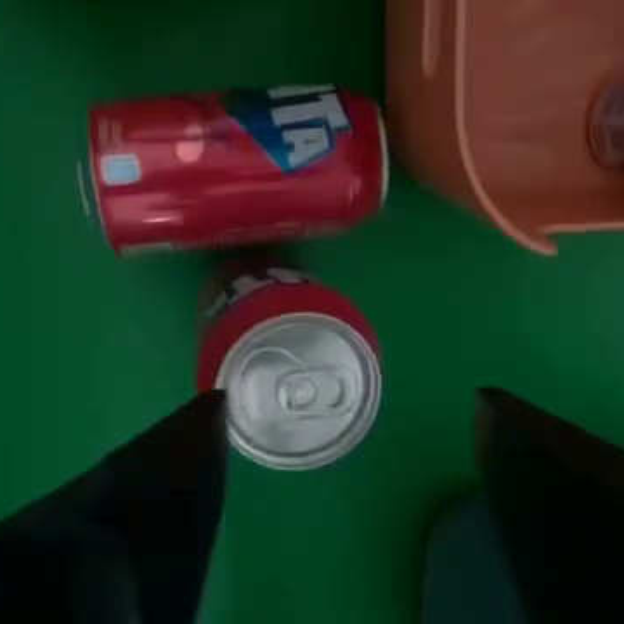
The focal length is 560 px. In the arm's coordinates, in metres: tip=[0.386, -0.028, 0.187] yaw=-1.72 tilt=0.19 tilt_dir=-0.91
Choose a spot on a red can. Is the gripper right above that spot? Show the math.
Red can: at (252, 165)
Where the gripper would land: (291, 327)
Offset right in the picture ≈ -0.007 m
Offset up in the picture ≈ 0.051 m
Picture right, in the arm's axes = (cos(yaw), sin(yaw)) = (cos(-1.72), sin(-1.72)) = (-0.149, -0.989)
Picture up, in the arm's axes = (-sin(yaw), cos(yaw)) = (0.989, -0.149)
Move = offset right * picture right + offset up * picture up = -0.007 * (-0.149, -0.989) + 0.051 * (0.989, -0.149) = (0.051, -0.001) m
Goal = tip + move = (0.386, -0.028) + (0.051, -0.001) = (0.437, -0.029) m
Length of the move = sqrt(0.051^2 + (-0.001)^2) = 0.051 m
Lined up (within 0.02 m)? 0.051 >= 0.02, so no
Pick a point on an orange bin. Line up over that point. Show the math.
Orange bin: at (498, 63)
Where the gripper would land: (291, 327)
Offset right in the picture ≈ 0.124 m
Offset up in the picture ≈ 0.105 m
Picture right, in the arm's axes = (cos(yaw), sin(yaw)) = (cos(-1.72), sin(-1.72)) = (-0.149, -0.989)
Picture up, in the arm's axes = (-sin(yaw), cos(yaw)) = (0.989, -0.149)
Move = offset right * picture right + offset up * picture up = 0.124 * (-0.149, -0.989) + 0.105 * (0.989, -0.149) = (0.085, -0.138) m
Goal = tip + move = (0.386, -0.028) + (0.085, -0.138) = (0.471, -0.166) m
Length of the move = sqrt(0.085^2 + (-0.138)^2) = 0.162 m
Lined up before moving (within 0.02 m)? 0.162 >= 0.02, so no
